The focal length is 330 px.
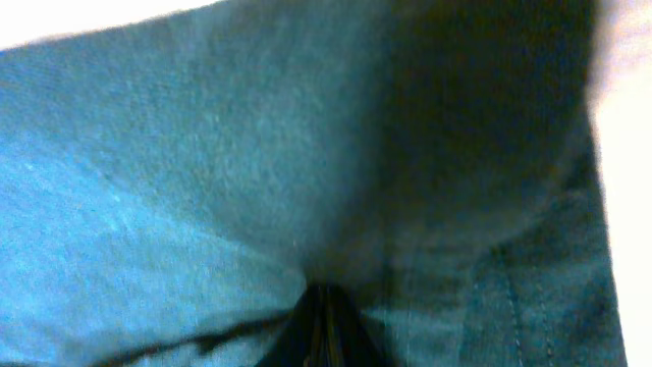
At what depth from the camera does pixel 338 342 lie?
0.062 metres

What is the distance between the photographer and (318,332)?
69 mm

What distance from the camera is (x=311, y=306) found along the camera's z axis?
76mm

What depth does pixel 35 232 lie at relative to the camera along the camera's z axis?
0.121 metres
